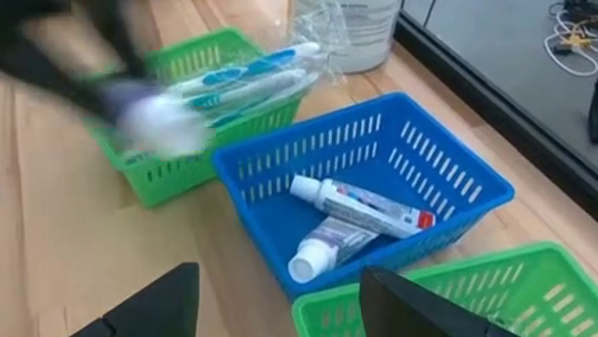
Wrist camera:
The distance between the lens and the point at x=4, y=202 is 12.3 inches.
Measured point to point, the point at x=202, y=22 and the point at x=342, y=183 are 11.4 inches apart.
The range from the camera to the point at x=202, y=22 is 20.1 inches.
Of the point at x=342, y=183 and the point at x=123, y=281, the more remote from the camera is the point at x=342, y=183.
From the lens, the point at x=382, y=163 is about 14.3 inches away.
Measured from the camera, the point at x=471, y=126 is 16.3 inches away.
